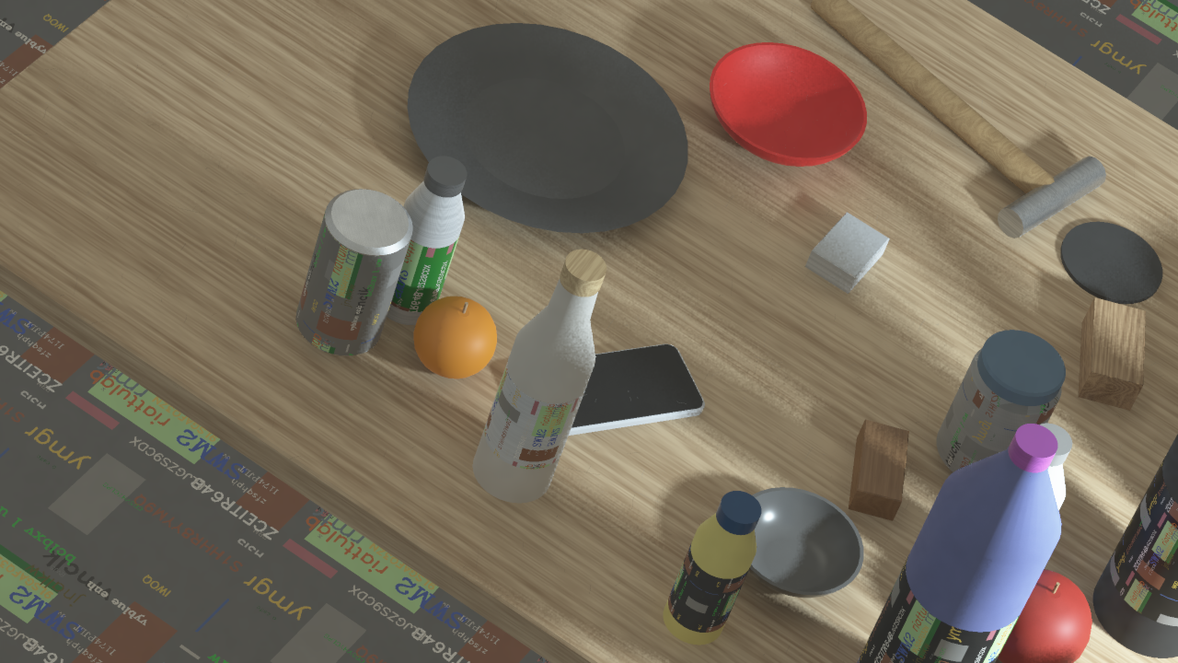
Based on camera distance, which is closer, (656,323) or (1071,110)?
(656,323)

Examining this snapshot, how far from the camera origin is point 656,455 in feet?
10.069

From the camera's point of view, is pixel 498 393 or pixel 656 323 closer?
pixel 498 393

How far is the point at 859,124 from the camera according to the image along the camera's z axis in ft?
10.905

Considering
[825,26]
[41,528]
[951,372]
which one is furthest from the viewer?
[41,528]

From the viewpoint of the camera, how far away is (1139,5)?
491.9cm

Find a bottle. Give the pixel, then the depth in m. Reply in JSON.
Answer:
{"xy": [974, 559], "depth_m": 2.769}

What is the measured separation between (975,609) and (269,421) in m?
0.553

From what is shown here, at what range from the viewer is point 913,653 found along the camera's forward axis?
2.854 metres

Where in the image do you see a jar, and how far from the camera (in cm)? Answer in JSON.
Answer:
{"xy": [1000, 397], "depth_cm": 305.5}

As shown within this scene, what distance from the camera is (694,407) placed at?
3099 millimetres

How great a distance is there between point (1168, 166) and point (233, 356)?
0.864 meters

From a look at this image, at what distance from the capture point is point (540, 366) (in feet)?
9.514

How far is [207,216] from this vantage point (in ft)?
10.233

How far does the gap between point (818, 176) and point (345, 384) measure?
0.488 meters

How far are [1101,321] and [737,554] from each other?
490 millimetres

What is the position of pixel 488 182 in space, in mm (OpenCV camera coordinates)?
(-79, -117, 3204)

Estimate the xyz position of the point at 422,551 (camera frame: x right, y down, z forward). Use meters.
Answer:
(-0.121, 0.160, 2.957)

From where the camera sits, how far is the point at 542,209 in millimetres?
3196
